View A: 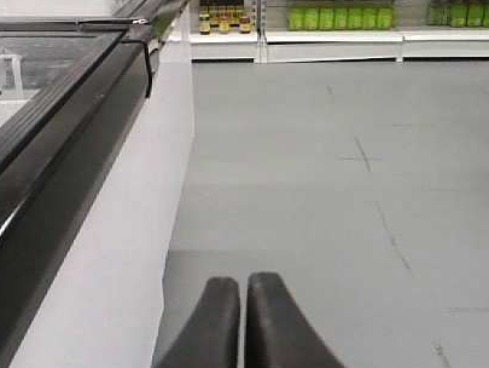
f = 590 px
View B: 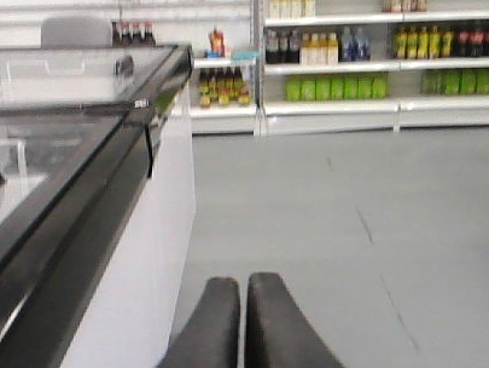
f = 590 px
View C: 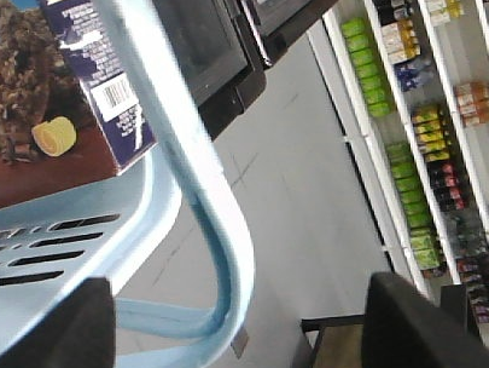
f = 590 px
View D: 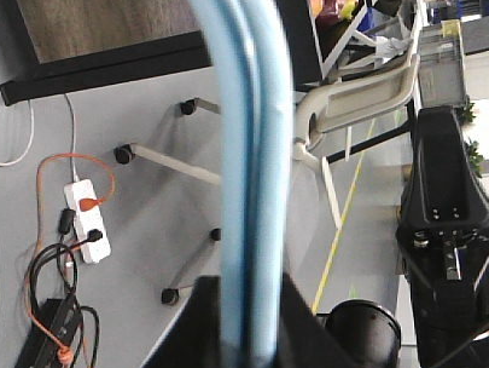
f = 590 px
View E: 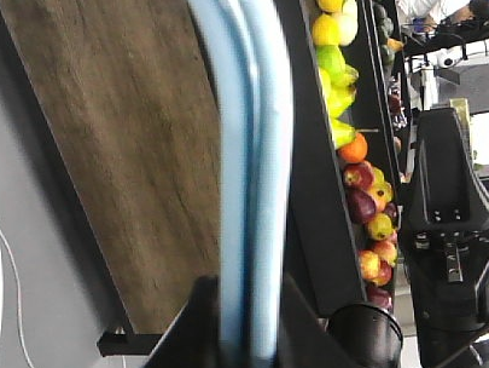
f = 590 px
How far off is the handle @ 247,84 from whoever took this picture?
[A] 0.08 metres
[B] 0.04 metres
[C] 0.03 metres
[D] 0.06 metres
[A] 0.08 metres
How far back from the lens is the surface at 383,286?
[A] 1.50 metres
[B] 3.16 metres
[A] 1.50 metres
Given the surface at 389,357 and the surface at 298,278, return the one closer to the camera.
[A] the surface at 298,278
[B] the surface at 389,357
[B] the surface at 389,357
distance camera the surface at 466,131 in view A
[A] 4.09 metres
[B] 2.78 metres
[B] 2.78 metres
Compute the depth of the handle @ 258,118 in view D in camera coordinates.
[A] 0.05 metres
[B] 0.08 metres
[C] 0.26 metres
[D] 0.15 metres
[B] 0.08 metres
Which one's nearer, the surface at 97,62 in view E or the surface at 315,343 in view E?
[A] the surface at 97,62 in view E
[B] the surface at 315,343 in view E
[B] the surface at 315,343 in view E
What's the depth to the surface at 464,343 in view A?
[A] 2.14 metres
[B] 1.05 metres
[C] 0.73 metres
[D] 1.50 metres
[D] 1.50 metres
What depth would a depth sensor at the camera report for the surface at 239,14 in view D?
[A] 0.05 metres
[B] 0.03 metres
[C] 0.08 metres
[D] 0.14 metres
[C] 0.08 metres
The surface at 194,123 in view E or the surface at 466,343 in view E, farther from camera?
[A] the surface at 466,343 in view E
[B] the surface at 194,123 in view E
[B] the surface at 194,123 in view E
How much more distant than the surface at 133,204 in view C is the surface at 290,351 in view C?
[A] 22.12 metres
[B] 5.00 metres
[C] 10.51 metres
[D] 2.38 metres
[D] 2.38 metres
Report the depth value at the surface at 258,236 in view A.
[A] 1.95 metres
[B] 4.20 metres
[A] 1.95 metres
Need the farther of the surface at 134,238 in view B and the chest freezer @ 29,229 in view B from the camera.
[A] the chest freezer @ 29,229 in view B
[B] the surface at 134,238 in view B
[B] the surface at 134,238 in view B
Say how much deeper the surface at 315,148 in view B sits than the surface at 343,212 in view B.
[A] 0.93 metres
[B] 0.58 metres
[A] 0.93 metres
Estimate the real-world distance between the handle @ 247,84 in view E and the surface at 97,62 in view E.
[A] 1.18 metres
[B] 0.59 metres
[A] 1.18 metres
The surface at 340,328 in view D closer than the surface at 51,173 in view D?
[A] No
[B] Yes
[B] Yes
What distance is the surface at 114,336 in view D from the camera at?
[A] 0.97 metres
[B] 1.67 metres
[B] 1.67 metres
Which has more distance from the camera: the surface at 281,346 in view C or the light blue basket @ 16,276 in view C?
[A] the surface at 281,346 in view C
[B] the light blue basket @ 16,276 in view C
[A] the surface at 281,346 in view C
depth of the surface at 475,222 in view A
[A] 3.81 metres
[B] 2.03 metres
[B] 2.03 metres
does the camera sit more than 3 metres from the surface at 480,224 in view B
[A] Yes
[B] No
[B] No
